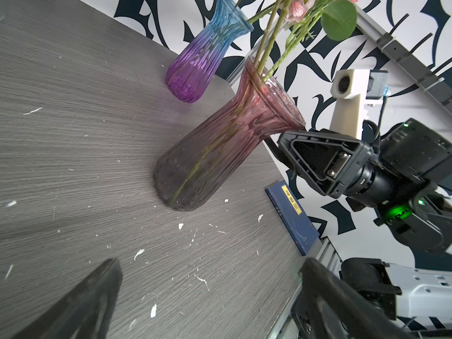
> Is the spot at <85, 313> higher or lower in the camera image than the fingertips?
lower
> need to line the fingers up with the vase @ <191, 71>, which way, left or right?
left
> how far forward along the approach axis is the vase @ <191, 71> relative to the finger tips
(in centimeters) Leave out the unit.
43.8
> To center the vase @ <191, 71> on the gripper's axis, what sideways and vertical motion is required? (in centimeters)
3.5 to the left, then 6.7 up
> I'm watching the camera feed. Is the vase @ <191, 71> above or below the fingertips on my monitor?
above
